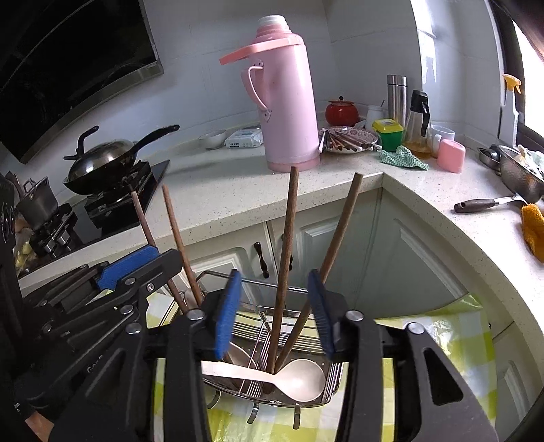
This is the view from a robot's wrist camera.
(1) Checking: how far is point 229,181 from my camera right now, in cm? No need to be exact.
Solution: The depth is 49cm.
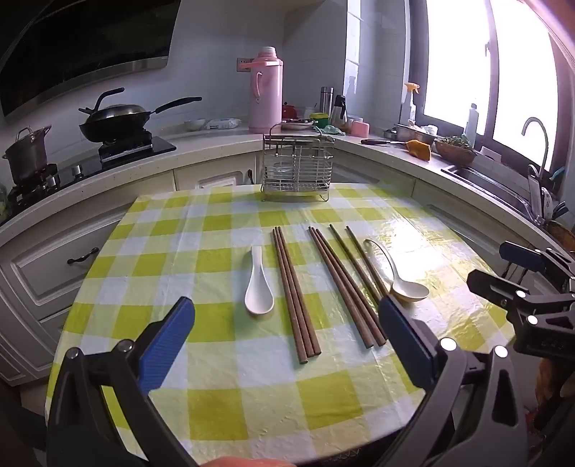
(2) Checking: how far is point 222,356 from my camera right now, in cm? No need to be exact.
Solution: The depth is 21cm.
